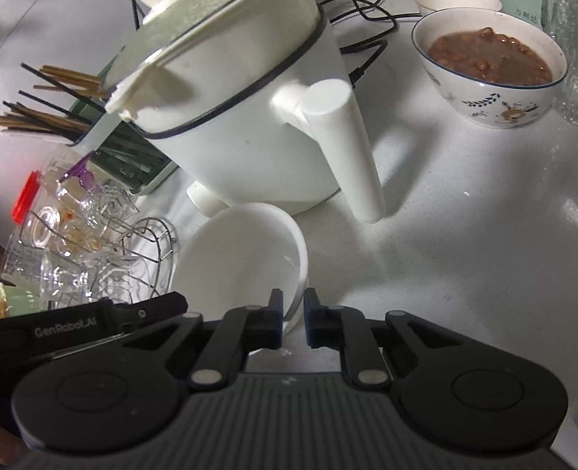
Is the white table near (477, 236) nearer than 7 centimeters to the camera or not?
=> Nope.
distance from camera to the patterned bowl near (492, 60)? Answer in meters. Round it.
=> 0.17
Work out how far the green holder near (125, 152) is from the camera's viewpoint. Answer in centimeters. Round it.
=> 32
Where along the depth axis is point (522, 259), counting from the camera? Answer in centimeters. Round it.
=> 15
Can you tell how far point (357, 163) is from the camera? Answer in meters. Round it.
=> 0.14
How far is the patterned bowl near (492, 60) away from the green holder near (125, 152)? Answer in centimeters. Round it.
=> 43
